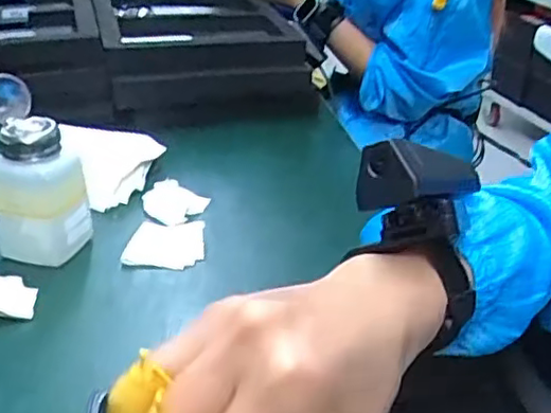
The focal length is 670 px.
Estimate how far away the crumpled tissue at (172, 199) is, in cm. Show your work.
Opposite edges: (153, 185), (203, 212)
True span ≈ 5.0 cm
Span in pixels = sqrt((203 - 153)^2 + (212 - 185)^2) = 57 px
Depth = focal length * true span / span in pixels = 670 * 5.0 / 57 = 58.8 cm
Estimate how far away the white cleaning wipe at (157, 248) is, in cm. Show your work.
Opposite edges: (121, 254), (204, 254)
True span ≈ 6.7 cm
Span in pixels = 204 - 121 = 83 px
Depth = focal length * true span / span in pixels = 670 * 6.7 / 83 = 54.1 cm
